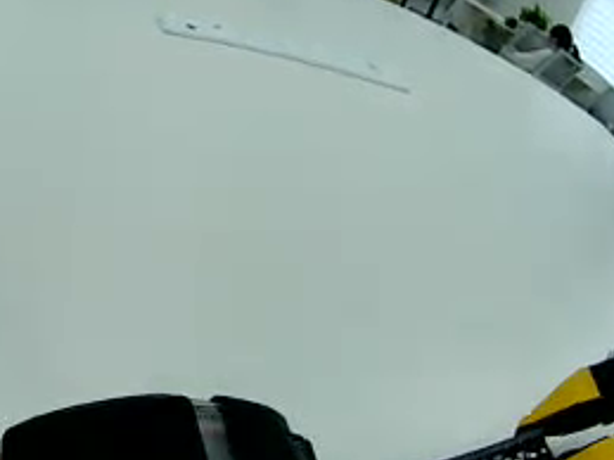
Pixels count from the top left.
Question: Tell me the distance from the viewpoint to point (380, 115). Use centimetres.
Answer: about 44.7 cm

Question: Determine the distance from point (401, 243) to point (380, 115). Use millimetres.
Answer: about 177 mm

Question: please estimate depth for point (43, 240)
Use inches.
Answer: about 7.7 in

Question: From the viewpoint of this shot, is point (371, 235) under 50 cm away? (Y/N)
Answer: Y

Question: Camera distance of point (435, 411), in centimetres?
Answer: about 22.4 cm

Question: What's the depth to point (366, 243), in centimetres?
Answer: about 29.3 cm

